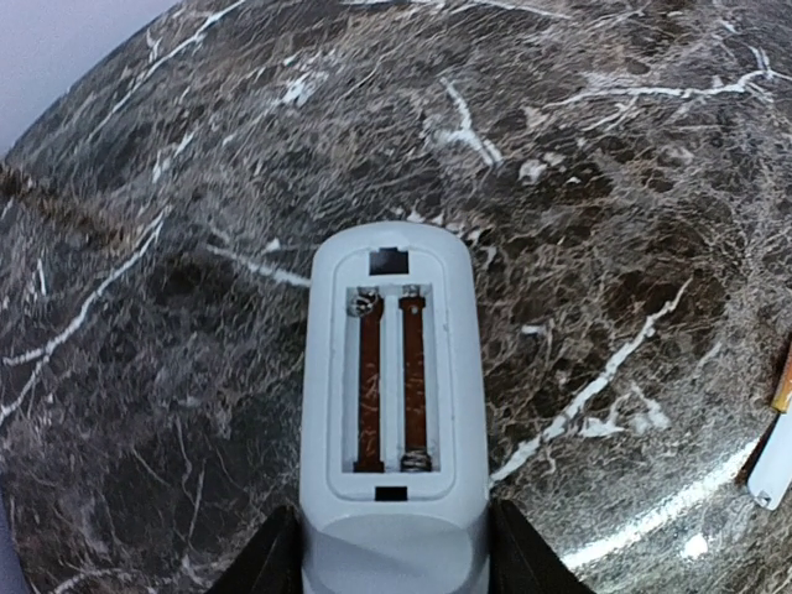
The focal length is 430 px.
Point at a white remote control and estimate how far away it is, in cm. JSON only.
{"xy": [390, 371], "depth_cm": 9.8}
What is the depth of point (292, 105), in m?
0.25
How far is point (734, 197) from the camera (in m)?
0.17
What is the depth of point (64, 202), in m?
0.30
